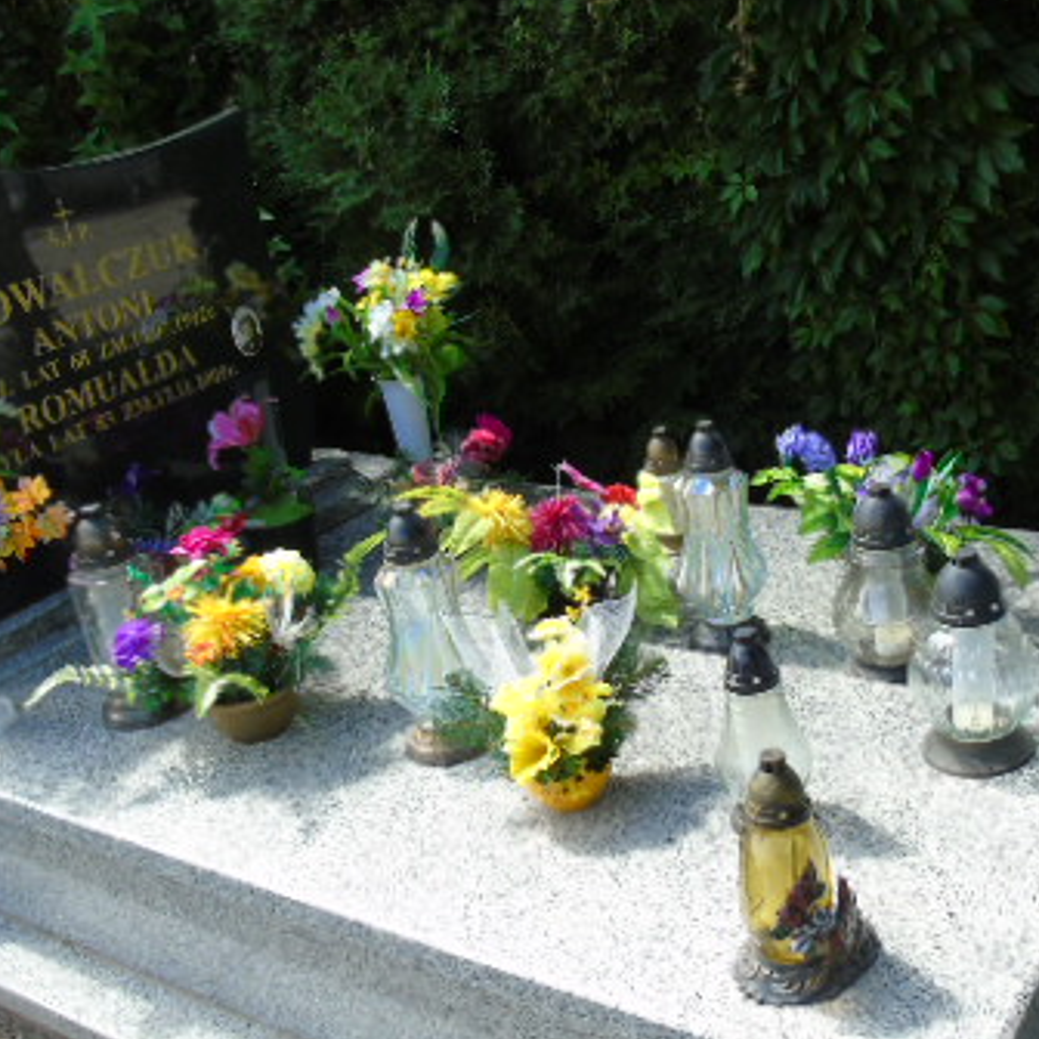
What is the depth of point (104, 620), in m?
2.10
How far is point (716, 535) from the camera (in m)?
2.08
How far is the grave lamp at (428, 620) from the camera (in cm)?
194.9
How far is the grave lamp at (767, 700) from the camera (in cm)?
169.9
